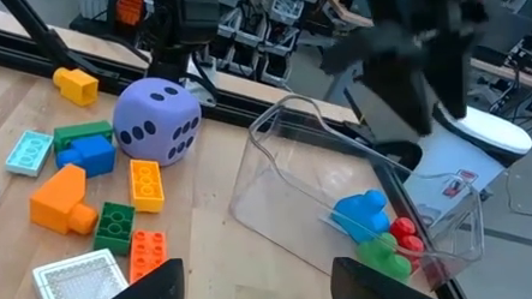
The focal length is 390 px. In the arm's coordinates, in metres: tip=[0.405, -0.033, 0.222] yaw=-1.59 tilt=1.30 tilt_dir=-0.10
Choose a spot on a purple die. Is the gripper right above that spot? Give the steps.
Purple die: at (157, 113)
Going straight down, the gripper lands: below the picture
Gap right in the picture ≈ -0.050 m
Gap up in the picture ≈ 0.332 m
Picture right, in the arm's axes = (cos(yaw), sin(yaw)) = (cos(-1.59), sin(-1.59)) = (-0.019, -1.000)
Picture up, in the arm's axes = (-sin(yaw), cos(yaw)) = (1.000, -0.019)
Move = gap right × picture right + gap up × picture up = -0.050 × (-0.019, -1.000) + 0.332 × (1.000, -0.019) = (0.333, 0.044) m
Target = tip + move = (0.405, -0.033) + (0.333, 0.044) = (0.738, 0.011) m
Length of the move = √(0.333² + 0.044²) = 0.336 m
Lined up (within 0.02 m)? 0.336 ≥ 0.02, so no
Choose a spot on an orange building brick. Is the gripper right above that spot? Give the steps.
Orange building brick: at (147, 187)
Going straight down, the gripper lands: below the picture
Gap right in the picture ≈ -0.043 m
Gap up in the picture ≈ 0.269 m
Picture right, in the arm's axes = (cos(yaw), sin(yaw)) = (cos(-1.59), sin(-1.59)) = (-0.019, -1.000)
Picture up, in the arm's axes = (-sin(yaw), cos(yaw)) = (1.000, -0.019)
Move = gap right × picture right + gap up × picture up = -0.043 × (-0.019, -1.000) + 0.269 × (1.000, -0.019) = (0.270, 0.038) m
Target = tip + move = (0.405, -0.033) + (0.270, 0.038) = (0.675, 0.005) m
Length of the move = √(0.270² + 0.038²) = 0.273 m
Lined up (within 0.02 m)? 0.273 ≥ 0.02, so no
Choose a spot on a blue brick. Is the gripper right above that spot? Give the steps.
Blue brick: at (90, 154)
Going straight down, the gripper lands: below the picture
Gap right in the picture ≈ -0.110 m
Gap up in the picture ≈ 0.290 m
Picture right, in the arm's axes = (cos(yaw), sin(yaw)) = (cos(-1.59), sin(-1.59)) = (-0.019, -1.000)
Picture up, in the arm's axes = (-sin(yaw), cos(yaw)) = (1.000, -0.019)
Move = gap right × picture right + gap up × picture up = -0.110 × (-0.019, -1.000) + 0.290 × (1.000, -0.019) = (0.292, 0.104) m
Target = tip + move = (0.405, -0.033) + (0.292, 0.104) = (0.697, 0.071) m
Length of the move = √(0.292² + 0.104²) = 0.310 m
Lined up (within 0.02 m)? 0.310 ≥ 0.02, so no
